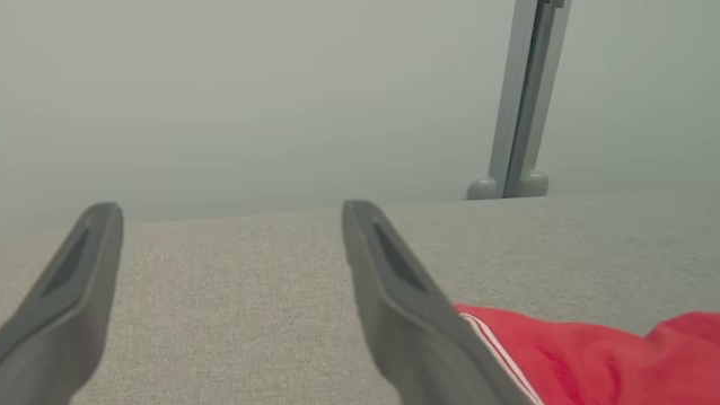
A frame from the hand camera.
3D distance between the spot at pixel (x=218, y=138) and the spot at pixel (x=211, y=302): 38.7 cm
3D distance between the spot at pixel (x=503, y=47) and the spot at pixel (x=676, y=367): 52.2 cm
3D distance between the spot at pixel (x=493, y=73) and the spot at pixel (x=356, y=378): 54.7 cm
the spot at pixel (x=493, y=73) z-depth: 75.7 cm
